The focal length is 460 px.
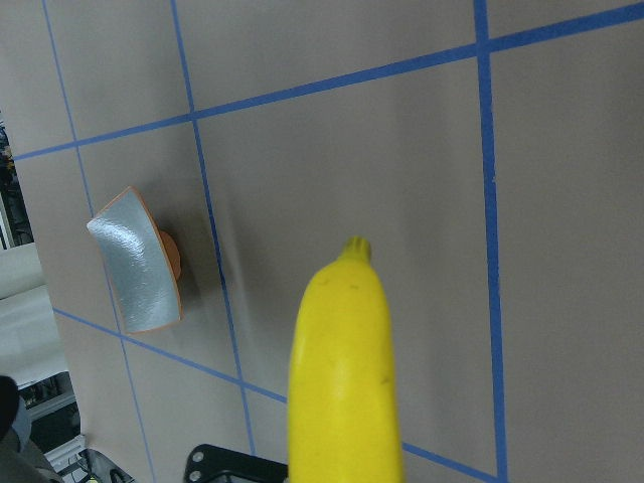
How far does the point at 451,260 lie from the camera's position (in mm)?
425

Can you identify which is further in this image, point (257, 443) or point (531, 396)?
point (257, 443)

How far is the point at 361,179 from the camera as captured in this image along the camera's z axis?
1.537 ft

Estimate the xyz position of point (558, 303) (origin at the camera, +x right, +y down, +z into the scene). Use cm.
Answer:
(19.0, 5.1, 37.2)

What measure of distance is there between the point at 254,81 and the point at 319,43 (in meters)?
0.11

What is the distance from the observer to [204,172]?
64.0 cm

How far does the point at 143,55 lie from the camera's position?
0.67m

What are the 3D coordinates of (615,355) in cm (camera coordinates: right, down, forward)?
(22.4, 8.8, 35.3)

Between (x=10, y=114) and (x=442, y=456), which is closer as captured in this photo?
(x=442, y=456)

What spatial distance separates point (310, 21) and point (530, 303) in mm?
337

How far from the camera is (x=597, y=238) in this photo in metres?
0.34

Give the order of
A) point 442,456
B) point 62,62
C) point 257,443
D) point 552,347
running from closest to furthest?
point 552,347 → point 442,456 → point 257,443 → point 62,62

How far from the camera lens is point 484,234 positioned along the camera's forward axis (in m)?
0.40

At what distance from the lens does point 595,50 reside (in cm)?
31.5

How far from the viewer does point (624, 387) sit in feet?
1.16

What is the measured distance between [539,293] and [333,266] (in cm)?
27.6

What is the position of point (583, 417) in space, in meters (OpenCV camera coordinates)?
(0.215, 0.146, 0.381)

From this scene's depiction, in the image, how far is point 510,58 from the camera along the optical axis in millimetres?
351

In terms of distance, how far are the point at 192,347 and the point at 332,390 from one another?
695 millimetres

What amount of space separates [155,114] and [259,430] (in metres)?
0.50

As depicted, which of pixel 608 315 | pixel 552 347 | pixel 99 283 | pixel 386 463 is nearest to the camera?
pixel 386 463

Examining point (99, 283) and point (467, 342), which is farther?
point (99, 283)
